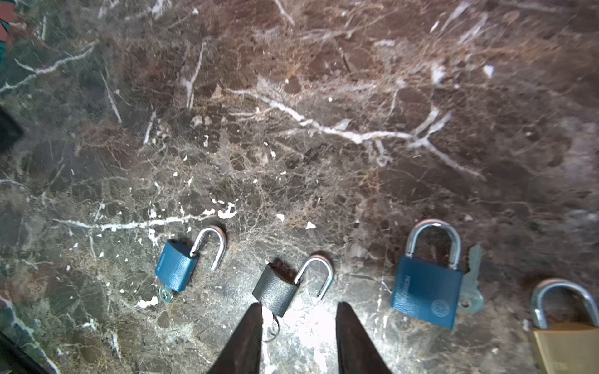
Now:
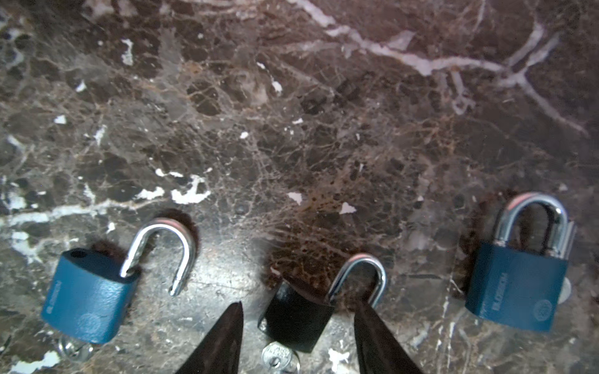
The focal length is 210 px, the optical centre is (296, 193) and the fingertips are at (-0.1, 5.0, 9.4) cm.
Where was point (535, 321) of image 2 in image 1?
[436, 316]
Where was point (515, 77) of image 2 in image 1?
[420, 141]
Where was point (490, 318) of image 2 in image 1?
[413, 316]
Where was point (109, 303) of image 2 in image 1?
[183, 269]
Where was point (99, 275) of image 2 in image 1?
[181, 253]
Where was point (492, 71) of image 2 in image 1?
[403, 138]
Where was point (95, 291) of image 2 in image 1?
[178, 262]
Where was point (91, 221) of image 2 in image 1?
[181, 225]
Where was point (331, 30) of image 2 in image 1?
[302, 122]
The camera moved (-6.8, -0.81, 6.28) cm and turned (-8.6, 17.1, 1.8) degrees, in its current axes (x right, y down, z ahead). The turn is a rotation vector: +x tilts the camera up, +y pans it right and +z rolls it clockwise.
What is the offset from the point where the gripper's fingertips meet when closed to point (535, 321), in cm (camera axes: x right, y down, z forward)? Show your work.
In image 1: (436, 316)
Lens distortion: small
Corrected for the turn = (436, 316) rotated by (8.6, -17.1, -1.8) degrees = (355, 262)
Disparity in x = 355 - 535 = -180 px
Pixels from centre = 355 - 296 = 59 px
Depth = (focal length * move right - pixels from centre * move ahead) / disparity = (210 * (-6.8) - 59 * 6.28) / (-180) = (-1428 - 370.52) / (-180) = -1798.52 / (-180) = 10.0 cm
Right of the camera ~ 11.5 cm
Down from the camera ~ 5.7 cm
From the fingertips = (right, down, depth) - fingertips = (11.5, 5.7, 10.0) - (-0.1, 5.0, 9.4) = (11.6, 0.7, 0.6) cm
Between the fingers? no
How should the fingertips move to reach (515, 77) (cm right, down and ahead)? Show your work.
In image 1: (420, 141)
Lens distortion: small
Corrected for the turn = (420, 141) rotated by (8.6, -17.1, -1.8) degrees = (348, 111)
Disparity in x = 348 - 515 = -167 px
Pixels from centre = 348 - 296 = 52 px
Depth = (focal length * move right - pixels from centre * move ahead) / disparity = (210 * (-6.8) - 52 * 6.28) / (-167) = (-1428 - 326.56) / (-167) = -1754.56 / (-167) = 10.5 cm
Right of the camera ~ 10.9 cm
Down from the camera ~ -5.5 cm
From the fingertips = (right, down, depth) - fingertips = (10.9, -5.5, 10.5) - (-0.1, 5.0, 9.4) = (11.0, -10.5, 1.1) cm
Between the fingers? no
